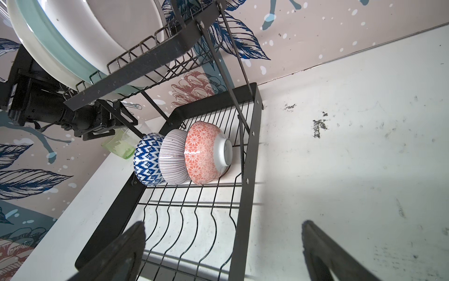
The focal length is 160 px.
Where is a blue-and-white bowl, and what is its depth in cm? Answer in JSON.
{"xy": [147, 170], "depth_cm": 32.4}
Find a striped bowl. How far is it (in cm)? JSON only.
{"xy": [172, 162], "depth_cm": 29.3}
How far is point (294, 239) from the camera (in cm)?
21.3
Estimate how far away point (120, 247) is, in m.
0.072
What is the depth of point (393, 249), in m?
0.170
